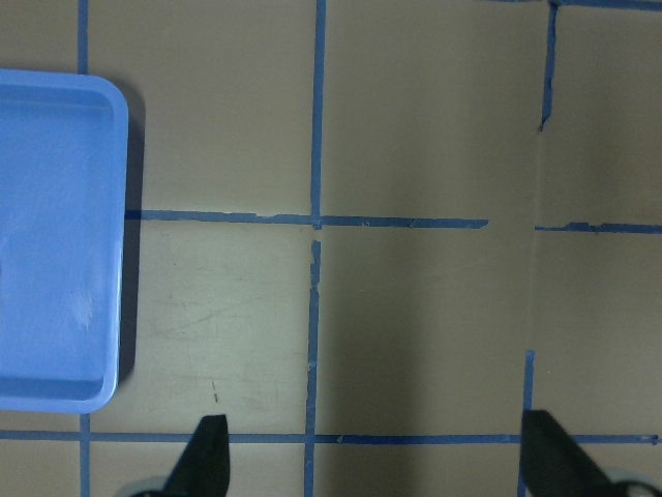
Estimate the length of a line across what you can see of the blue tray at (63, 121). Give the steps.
Real size ≈ 33.2 cm
Opposite edges: (64, 74), (64, 411)
Size in the image = 411 - 74 = 337 px
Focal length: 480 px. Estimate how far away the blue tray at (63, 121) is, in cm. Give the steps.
Distance = focal length · real size / size in the image = 480 · 33.2 / 337 = 47.3 cm
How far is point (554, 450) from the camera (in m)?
0.124
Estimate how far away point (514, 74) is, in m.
0.506
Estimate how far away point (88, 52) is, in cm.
48.2
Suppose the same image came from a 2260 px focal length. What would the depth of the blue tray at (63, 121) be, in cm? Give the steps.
Distance = focal length · real size / size in the image = 2260 · 33.2 / 337 = 222.6 cm
